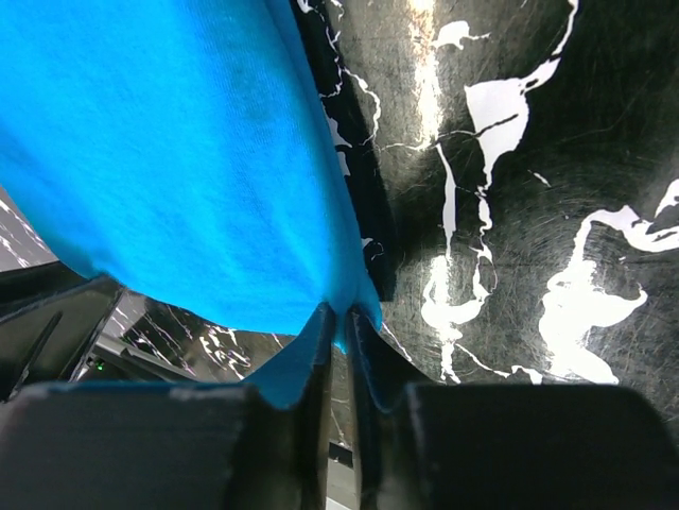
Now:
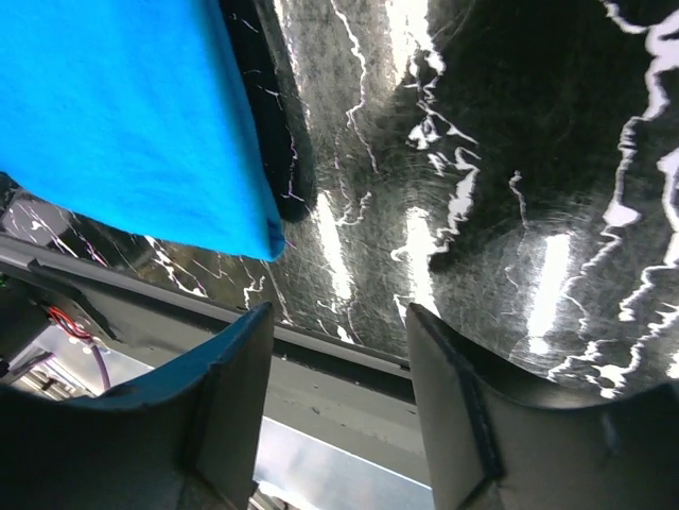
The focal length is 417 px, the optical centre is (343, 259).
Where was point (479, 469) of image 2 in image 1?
on the gripper
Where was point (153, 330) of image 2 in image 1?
hidden
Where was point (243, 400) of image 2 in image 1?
on the gripper
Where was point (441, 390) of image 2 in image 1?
on the gripper
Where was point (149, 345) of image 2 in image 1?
hidden
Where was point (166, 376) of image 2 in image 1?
on the gripper
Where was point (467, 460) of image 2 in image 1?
on the gripper
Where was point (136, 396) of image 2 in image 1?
on the gripper
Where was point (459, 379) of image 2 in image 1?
on the gripper
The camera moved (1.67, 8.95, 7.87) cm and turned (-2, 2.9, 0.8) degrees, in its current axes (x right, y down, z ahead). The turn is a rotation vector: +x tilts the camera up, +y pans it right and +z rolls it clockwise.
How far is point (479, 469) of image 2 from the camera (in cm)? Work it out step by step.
In image 1: it moves with the camera, so can't triangulate
Depth ≈ 7.1 cm
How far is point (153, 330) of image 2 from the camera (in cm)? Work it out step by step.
In image 1: hidden, so can't triangulate
Depth ≈ 34.2 cm
